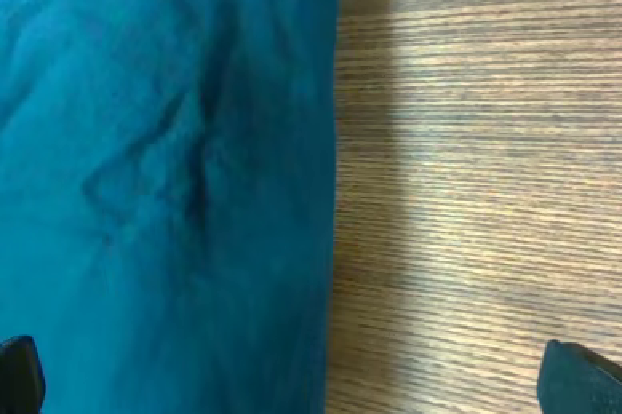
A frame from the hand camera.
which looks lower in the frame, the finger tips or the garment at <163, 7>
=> the finger tips
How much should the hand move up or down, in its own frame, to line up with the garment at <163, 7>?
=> up 47 mm
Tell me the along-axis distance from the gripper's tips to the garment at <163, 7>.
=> 132 mm
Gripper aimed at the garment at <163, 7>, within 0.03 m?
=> no
